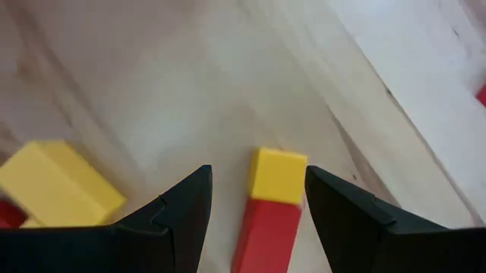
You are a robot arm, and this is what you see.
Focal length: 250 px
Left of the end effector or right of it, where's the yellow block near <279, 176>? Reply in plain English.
In this image, the yellow block near <279, 176> sits on the gripper's right.
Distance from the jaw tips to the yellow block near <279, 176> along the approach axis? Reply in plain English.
Looking down the gripper's axis, the fingertips are behind the yellow block near <279, 176> by 4 cm.
